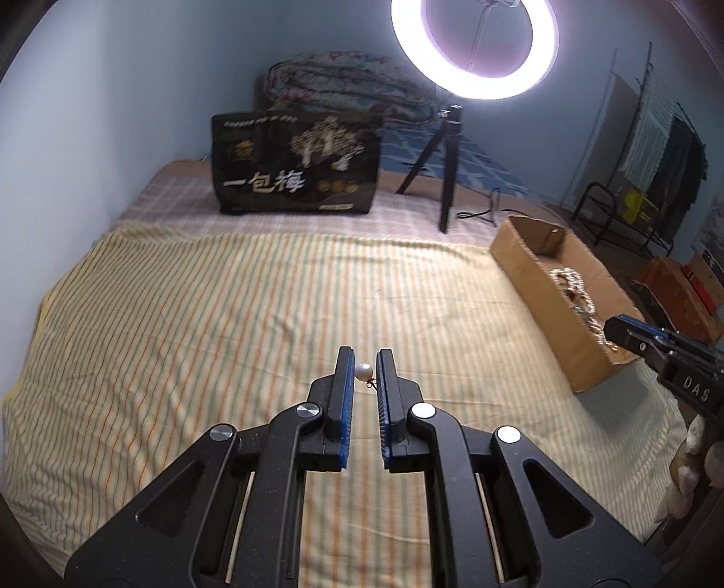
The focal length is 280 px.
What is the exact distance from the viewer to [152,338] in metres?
0.202

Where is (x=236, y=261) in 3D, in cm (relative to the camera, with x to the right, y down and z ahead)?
(-14.1, -2.8, 29.2)

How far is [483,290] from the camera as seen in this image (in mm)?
325

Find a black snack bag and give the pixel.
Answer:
(294, 170)

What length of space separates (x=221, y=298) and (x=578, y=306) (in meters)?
0.458

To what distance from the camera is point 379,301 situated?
0.288m

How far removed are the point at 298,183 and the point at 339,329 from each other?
8.78 inches

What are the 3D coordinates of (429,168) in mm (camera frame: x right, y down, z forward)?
(180, -319, 693)

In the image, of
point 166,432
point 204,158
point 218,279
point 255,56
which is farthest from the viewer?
point 255,56

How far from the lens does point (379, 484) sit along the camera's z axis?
0.160 meters

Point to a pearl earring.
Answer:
(364, 372)

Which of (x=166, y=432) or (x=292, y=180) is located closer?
(x=166, y=432)

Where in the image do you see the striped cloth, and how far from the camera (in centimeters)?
(226, 317), 23.9 centimeters

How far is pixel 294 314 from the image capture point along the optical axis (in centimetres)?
25.8

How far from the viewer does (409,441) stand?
0.233ft

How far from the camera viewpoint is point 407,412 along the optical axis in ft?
0.262

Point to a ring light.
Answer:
(475, 45)

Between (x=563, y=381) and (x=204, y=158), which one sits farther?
(x=204, y=158)

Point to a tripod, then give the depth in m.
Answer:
(450, 173), 0.398 m

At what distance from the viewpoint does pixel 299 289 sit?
28.1 cm

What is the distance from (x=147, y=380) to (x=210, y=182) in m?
0.383

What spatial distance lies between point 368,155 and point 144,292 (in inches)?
13.08

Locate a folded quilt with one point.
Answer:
[339,86]
